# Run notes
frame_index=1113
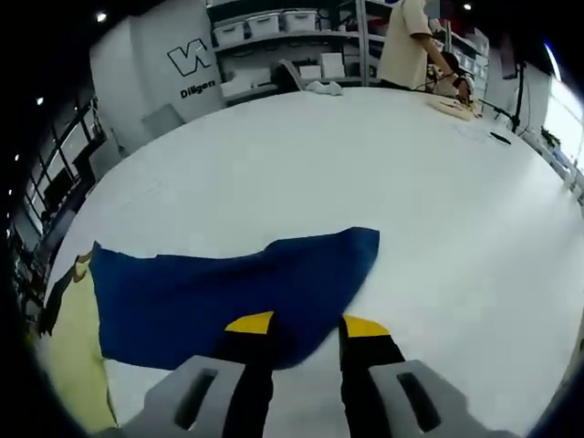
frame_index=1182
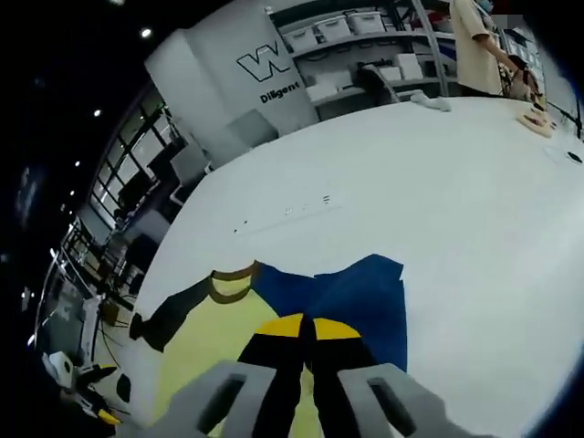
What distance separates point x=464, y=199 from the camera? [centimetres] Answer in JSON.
{"value_cm": 24.3}

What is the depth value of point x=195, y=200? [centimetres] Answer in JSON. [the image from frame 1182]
{"value_cm": 77.3}

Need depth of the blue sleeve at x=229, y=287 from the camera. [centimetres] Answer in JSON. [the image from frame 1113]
{"value_cm": 13.3}

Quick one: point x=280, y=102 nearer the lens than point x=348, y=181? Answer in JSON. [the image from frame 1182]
{"value": false}

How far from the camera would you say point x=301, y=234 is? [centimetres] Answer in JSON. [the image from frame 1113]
{"value_cm": 16.9}

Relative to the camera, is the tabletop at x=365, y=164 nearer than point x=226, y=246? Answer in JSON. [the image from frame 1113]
{"value": false}

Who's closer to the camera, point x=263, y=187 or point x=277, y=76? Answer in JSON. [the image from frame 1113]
{"value": "point x=263, y=187"}

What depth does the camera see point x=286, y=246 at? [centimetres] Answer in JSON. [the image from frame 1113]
{"value_cm": 14.4}

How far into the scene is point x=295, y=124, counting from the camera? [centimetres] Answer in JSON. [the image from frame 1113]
{"value_cm": 36.6}

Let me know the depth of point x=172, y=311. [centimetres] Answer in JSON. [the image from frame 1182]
{"value_cm": 33.2}

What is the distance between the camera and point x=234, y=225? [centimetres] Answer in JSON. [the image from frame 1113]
{"value_cm": 18.5}

